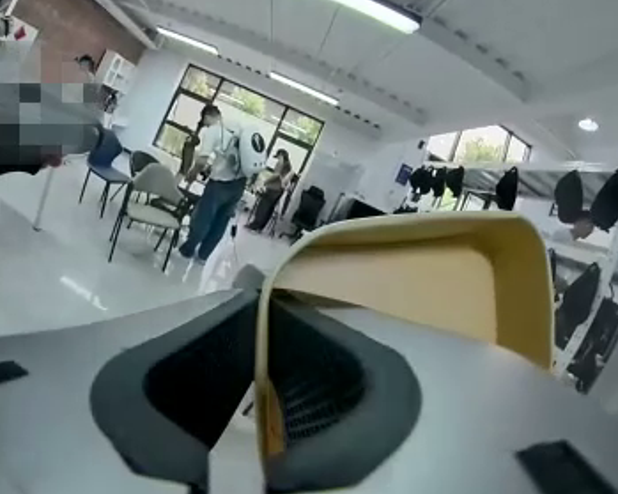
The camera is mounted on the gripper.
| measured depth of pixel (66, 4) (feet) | 6 |
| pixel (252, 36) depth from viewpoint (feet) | 10 |
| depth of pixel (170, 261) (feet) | 8 |
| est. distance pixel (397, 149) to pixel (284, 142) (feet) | 7 |
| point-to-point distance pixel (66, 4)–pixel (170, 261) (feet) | 14 |
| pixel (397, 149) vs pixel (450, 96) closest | pixel (450, 96) |
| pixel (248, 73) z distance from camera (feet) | 12 |
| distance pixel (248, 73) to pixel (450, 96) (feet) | 10 |
